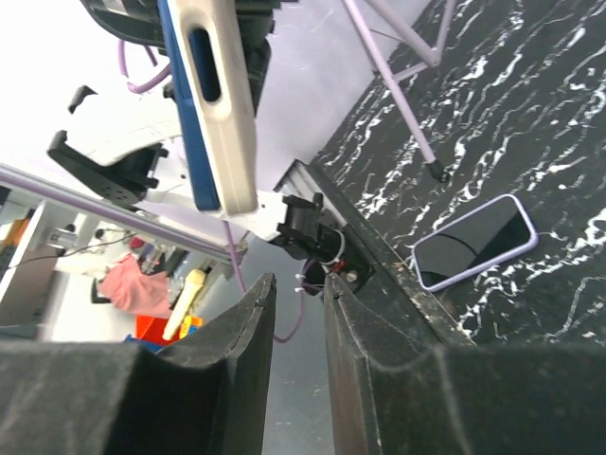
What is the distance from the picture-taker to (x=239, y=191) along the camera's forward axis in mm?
116

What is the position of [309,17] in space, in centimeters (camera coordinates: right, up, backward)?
(1.1, 41.7, -72.0)

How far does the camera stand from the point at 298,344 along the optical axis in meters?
0.660

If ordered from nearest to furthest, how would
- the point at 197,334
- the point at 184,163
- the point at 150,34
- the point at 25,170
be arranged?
the point at 197,334 < the point at 150,34 < the point at 184,163 < the point at 25,170

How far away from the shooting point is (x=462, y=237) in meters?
0.486

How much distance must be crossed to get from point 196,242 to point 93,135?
536 mm

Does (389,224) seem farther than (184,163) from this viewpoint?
Yes

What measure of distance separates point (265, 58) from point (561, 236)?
1.171 feet

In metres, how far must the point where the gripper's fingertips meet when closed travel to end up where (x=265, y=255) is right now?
0.716

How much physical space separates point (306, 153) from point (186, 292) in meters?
0.521

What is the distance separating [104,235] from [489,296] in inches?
50.21

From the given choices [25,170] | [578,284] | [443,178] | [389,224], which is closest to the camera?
[578,284]

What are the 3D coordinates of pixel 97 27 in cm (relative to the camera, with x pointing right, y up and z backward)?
(-34.9, 34.5, -61.9)

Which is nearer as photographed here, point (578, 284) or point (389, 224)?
point (578, 284)

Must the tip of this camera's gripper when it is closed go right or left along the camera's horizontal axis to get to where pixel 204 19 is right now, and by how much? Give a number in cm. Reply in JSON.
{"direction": "left", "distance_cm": 2.2}

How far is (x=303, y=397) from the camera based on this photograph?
23.82 inches

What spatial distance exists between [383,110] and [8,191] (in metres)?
0.810

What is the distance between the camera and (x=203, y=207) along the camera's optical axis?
0.122 m

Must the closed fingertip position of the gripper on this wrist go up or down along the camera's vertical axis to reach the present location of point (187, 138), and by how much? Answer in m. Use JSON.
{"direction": "up", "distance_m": 0.046}

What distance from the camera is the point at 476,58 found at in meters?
0.582

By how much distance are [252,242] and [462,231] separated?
55.7 centimetres

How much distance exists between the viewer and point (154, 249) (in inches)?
53.80

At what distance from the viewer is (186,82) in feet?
0.321

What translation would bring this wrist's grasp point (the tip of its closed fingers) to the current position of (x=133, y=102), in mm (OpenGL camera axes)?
(-155, 138, -190)

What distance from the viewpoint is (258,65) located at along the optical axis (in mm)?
293

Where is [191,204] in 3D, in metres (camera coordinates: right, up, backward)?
(-0.154, 0.037, -0.512)

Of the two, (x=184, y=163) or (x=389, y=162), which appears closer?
(x=184, y=163)
